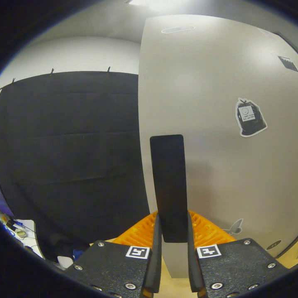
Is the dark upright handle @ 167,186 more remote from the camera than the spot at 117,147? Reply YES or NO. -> NO
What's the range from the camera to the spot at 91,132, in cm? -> 96.6 centimeters
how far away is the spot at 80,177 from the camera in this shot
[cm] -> 89.7 centimeters
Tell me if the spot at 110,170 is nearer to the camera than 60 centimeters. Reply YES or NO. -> NO
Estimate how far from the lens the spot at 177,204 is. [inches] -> 4.7 inches
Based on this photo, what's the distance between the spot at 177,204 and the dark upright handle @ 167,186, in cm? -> 2.4 centimeters
